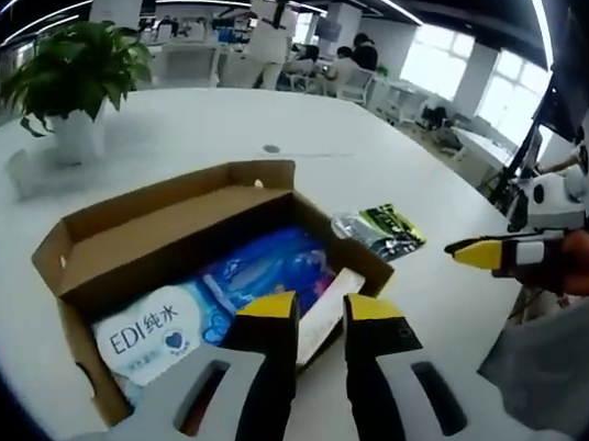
Q: The white wipes pack @ column 151, row 338 or the blue soft pack @ column 266, row 270, which one's closer?
A: white wipes pack
Q: How far away does the spot at pixel column 364, row 55 sit from the point where this was shot? Give it in millimeters. Just the number.
A: 2694
Q: whats closer to the camera the spot at pixel column 352, row 154 or the spot at pixel column 311, row 337
A: spot at pixel column 311, row 337
Q: Hey, which is nearer the camera, the spot at pixel column 495, row 105 or the spot at pixel column 137, row 244?
A: spot at pixel column 137, row 244
Q: Which is nearer in depth, the spot at pixel column 144, row 349 or the spot at pixel column 326, row 11?
A: spot at pixel column 144, row 349
